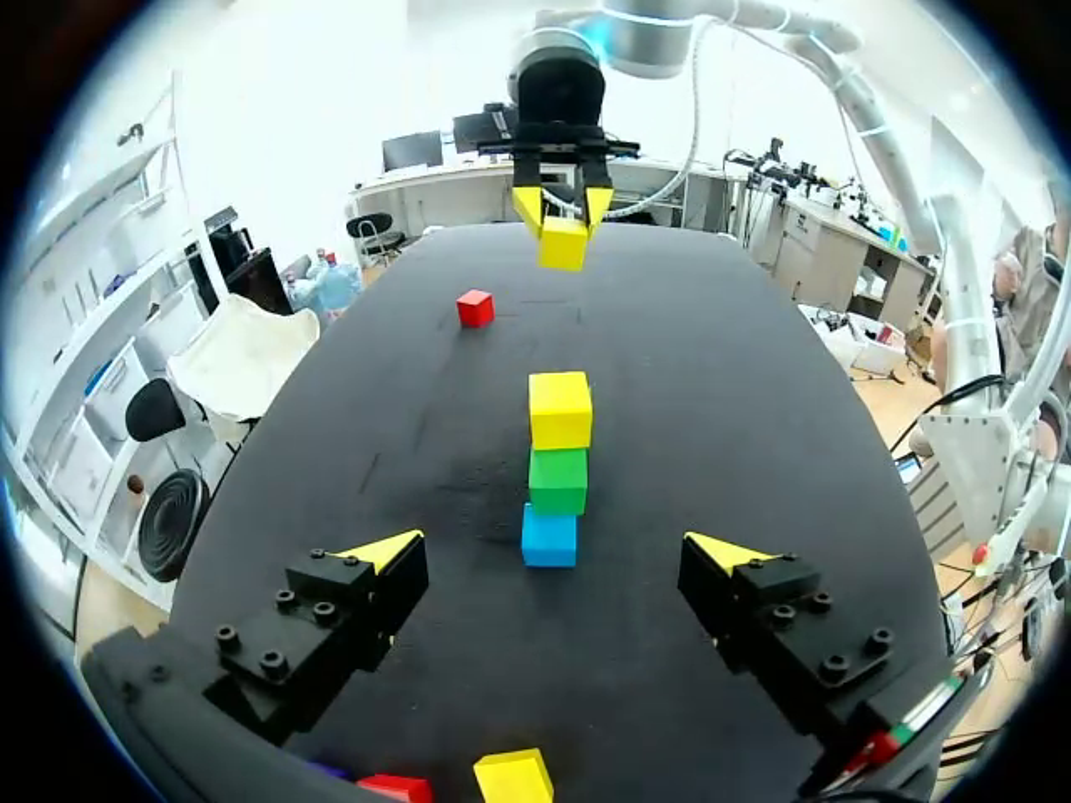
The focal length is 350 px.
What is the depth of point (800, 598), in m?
0.059
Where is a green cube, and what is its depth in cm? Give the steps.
Position in the image: (556, 472)
Edges: (558, 450), (558, 514)
Size in the image = 514 - 450 = 64 px
Actual size ~ 3.6 cm
Distance = focal length * actual size / size in the image = 350 * 3.6 / 64 = 19.7 cm
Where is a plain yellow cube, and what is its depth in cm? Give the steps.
Position in the image: (559, 397)
Edges: (560, 373), (560, 449)
Size in the image = 449 - 373 = 76 px
Actual size ~ 4.1 cm
Distance = focal length * actual size / size in the image = 350 * 4.1 / 76 = 18.9 cm
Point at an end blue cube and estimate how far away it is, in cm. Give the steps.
Position in the image: (548, 536)
Edges: (522, 535), (576, 535)
Size in the image = 576 - 522 = 54 px
Actual size ~ 3.0 cm
Distance = focal length * actual size / size in the image = 350 * 3.0 / 54 = 19.4 cm
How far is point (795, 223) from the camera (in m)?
1.447
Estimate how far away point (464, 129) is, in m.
2.186
